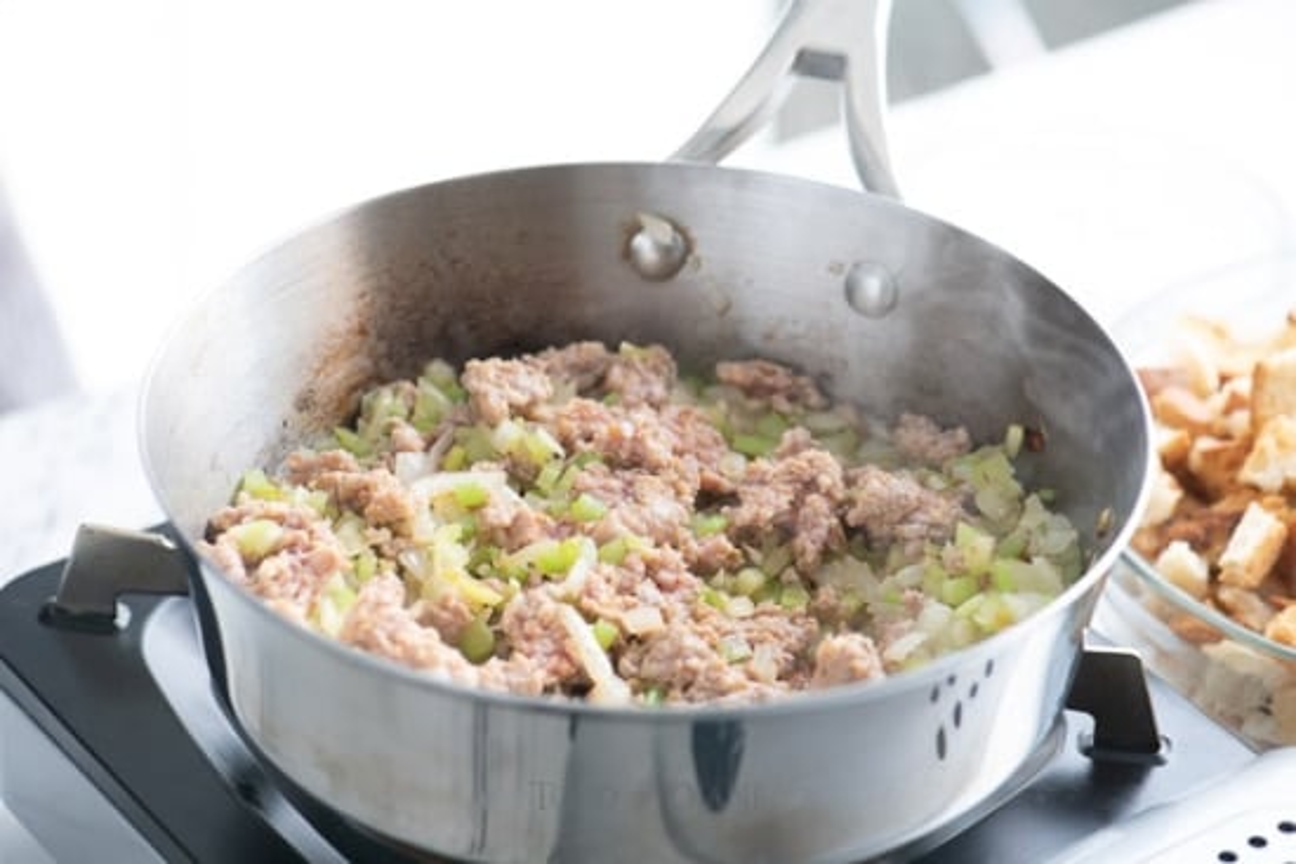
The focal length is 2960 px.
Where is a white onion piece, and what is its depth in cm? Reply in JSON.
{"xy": [592, 660], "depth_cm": 68.2}
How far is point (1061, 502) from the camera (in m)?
0.762
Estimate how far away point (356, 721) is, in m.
0.621
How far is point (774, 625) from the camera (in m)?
0.710
